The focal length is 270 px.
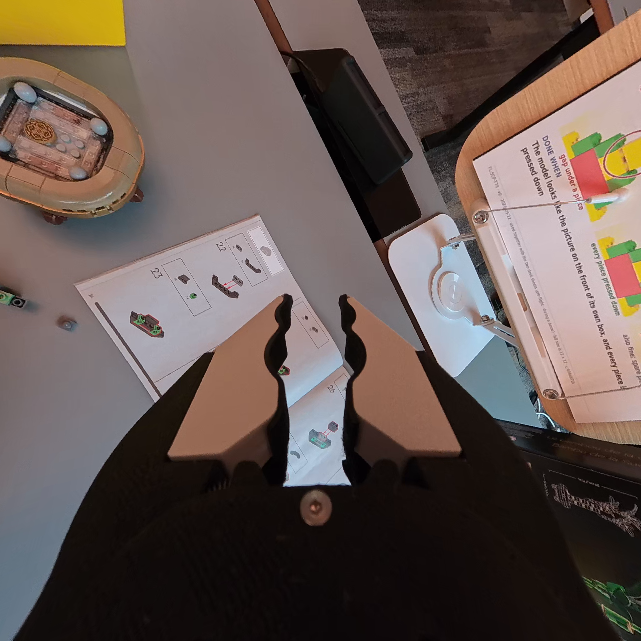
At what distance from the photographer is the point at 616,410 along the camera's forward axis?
25.7 centimetres

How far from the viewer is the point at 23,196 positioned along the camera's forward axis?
0.571 feet

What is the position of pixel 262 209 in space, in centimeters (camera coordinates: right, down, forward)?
(-6.5, -12.3, 29.8)

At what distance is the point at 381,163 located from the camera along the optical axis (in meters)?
0.35

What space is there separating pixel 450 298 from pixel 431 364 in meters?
0.36

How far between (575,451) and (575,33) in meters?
1.72

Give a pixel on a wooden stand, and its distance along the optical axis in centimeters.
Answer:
[493,137], 23.3 centimeters

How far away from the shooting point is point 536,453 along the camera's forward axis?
0.894 ft

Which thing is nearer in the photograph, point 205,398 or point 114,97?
point 205,398

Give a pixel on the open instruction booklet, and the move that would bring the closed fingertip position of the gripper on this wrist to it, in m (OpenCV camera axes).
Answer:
(180, 298), offset (-0.130, -0.007, 0.099)

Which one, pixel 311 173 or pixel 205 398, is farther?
pixel 311 173

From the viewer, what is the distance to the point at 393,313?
0.37m

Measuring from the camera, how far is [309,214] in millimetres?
324

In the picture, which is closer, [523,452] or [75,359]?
[75,359]

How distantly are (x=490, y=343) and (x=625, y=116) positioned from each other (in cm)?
33.8

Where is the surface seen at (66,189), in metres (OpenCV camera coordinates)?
(-0.170, -0.087, 0.180)

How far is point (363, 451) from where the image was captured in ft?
0.24

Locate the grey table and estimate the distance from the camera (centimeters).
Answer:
[208, 139], 27.8 centimeters

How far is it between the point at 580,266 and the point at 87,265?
16.41 inches

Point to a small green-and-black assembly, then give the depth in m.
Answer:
(12, 301), 0.194 m

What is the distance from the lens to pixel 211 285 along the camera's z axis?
266mm
